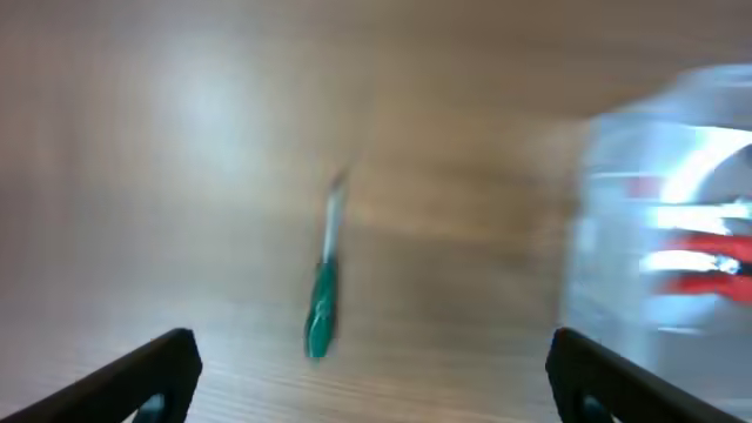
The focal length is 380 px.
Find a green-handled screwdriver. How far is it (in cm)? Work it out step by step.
Location: (323, 304)
Endpoints: (316, 358), (339, 175)
Size in pixels = sqrt((339 - 316)^2 + (358 - 175)^2) = 184 px
True size ≈ 14.0 cm
Distance = focal length * true size / size in pixels = 380 * 14.0 / 184 = 28.9 cm
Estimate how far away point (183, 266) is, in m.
0.29
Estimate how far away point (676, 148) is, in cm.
28.4
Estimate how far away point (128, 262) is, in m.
0.28
